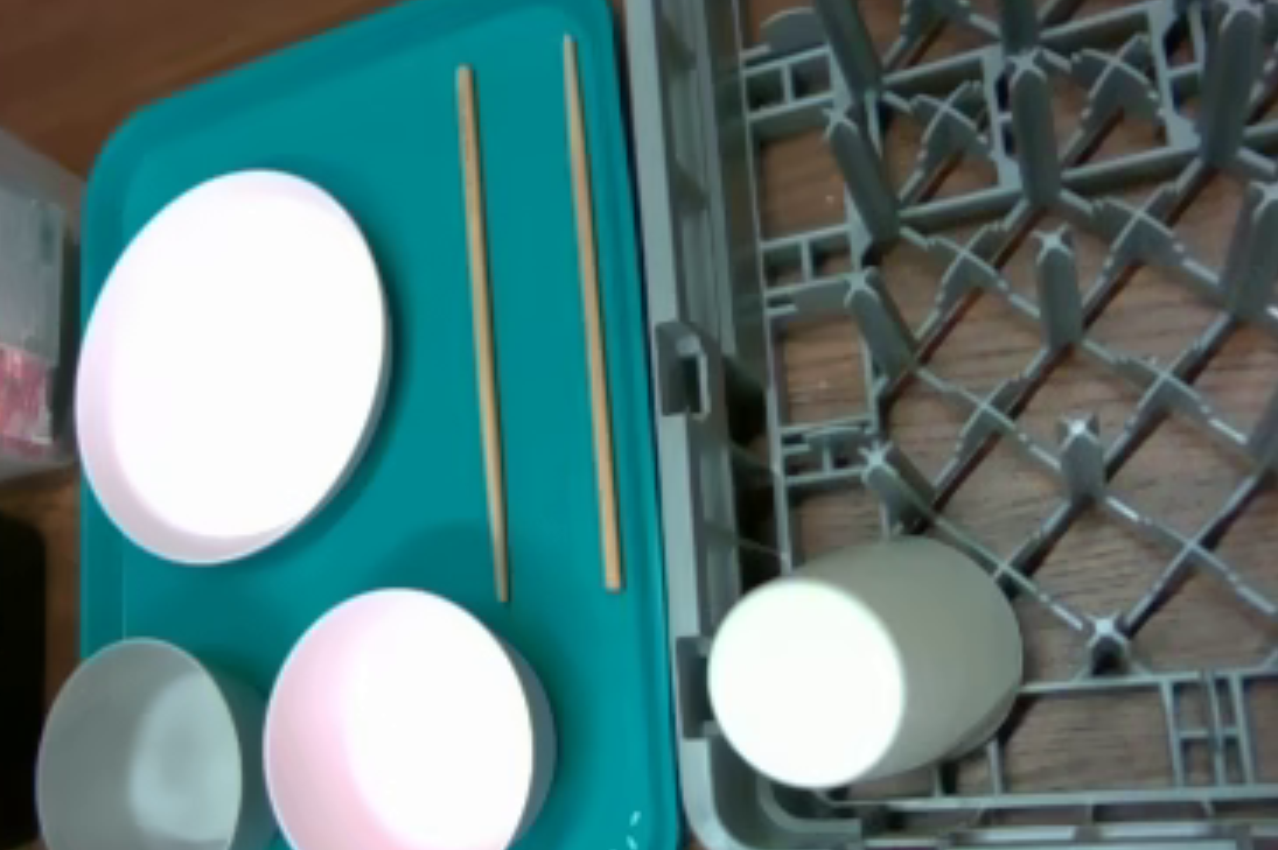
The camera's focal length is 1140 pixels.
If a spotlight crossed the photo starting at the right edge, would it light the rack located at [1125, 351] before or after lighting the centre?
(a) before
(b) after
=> a
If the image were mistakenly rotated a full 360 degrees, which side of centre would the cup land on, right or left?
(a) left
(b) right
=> b
